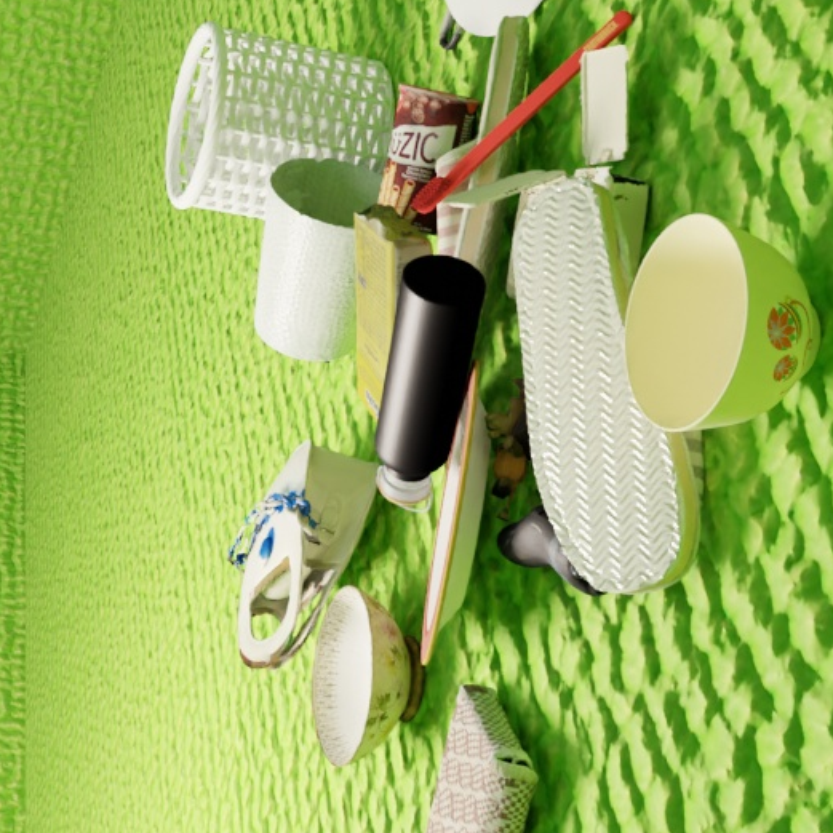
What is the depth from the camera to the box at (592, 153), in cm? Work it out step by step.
Edge pixels: (622, 46), (622, 281)
Actual size across the view ≈ 16.4 cm
Size in the image = 281 - 46 = 235 px
Focal length ≈ 1470 px
Depth = focal length · actual size / size in the image = 1470 · 16.4 / 235 = 102.6 cm
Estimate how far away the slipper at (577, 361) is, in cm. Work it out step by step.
Edge pixels: (577, 176), (630, 595)
Actual size across the view ≈ 26.5 cm
Size in the image = √((630 - 577)² + (595 - 176)²) = 422 px
Depth = focal length · actual size / size in the image = 1470 · 26.5 / 422 = 92.3 cm
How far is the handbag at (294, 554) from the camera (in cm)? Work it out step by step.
Edge pixels: (356, 458), (244, 662)
Actual size across the view ≈ 21.5 cm
Size in the image = √((356 - 244)² + (662 - 458)²) = 233 px
Depth = focal length · actual size / size in the image = 1470 · 21.5 / 233 = 135.6 cm
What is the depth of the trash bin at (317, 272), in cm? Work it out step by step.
Edge pixels: (328, 158), (291, 358)
Actual size across the view ≈ 19.6 cm
Size in the image = √((328 - 291)² + (358 - 158)²) = 203 px
Depth = focal length · actual size / size in the image = 1470 · 19.6 / 203 = 141.9 cm
